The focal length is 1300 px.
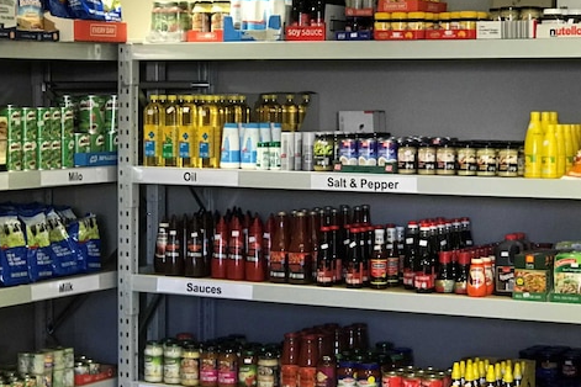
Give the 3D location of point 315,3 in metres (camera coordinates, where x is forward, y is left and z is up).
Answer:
(5.40, -0.10, 0.79)

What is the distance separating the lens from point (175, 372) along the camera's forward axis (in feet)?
18.8

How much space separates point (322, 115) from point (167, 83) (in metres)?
0.75

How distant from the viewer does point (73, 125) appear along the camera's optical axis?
568 cm

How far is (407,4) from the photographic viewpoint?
16.8ft

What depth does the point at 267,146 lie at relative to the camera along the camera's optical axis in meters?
5.42

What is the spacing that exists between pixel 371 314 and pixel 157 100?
134 cm

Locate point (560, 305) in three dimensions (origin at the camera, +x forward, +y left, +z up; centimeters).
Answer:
(479, -100, -41)

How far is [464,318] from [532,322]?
0.29 metres

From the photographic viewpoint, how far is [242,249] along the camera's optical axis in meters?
5.51

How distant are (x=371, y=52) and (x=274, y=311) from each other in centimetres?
144

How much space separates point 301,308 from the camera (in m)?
5.90

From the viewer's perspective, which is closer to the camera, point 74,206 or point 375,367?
point 375,367

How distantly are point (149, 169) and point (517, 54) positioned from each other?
1.73 metres

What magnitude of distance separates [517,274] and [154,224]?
1923 millimetres

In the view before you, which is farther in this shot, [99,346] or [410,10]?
[99,346]

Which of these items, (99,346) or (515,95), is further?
(99,346)

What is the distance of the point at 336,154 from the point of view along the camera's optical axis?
5325 millimetres

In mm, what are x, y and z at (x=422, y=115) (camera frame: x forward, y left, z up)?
(5588, -568, 337)

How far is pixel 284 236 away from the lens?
543 centimetres

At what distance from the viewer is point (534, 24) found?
15.9 feet
